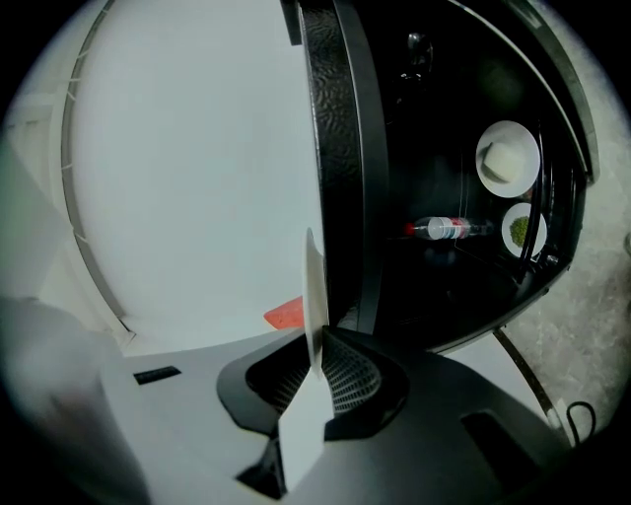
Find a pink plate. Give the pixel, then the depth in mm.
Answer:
This image doesn't seem to have a pink plate in it.
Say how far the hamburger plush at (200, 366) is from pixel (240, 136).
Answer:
This image doesn't seem to have a hamburger plush in it.
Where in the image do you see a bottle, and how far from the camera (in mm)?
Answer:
(448, 230), 314 mm
